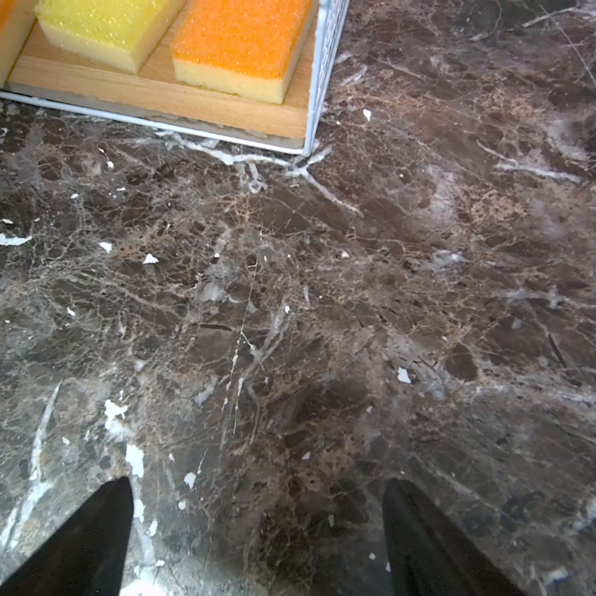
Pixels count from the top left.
Q: How far is the orange sponge @ x=237, y=46 from the end of the gripper fingers?
A: approx. 22.0 cm
Q: Please estimate how far the marble @ x=71, y=305 lies ahead of the gripper tips along its pointing axis.
A: approx. 10.7 cm
Q: sideways and vertical correction to aim the gripper at the marble @ x=71, y=305?
A: left by 10.0 cm and up by 0.5 cm
Q: How big is the sideways gap from the hand to the yellow sponge @ x=111, y=32, and which way?
A: left by 8.4 cm
Q: In the hand cam, gripper up or down to aim squarely at the yellow sponge @ x=111, y=32?
A: up
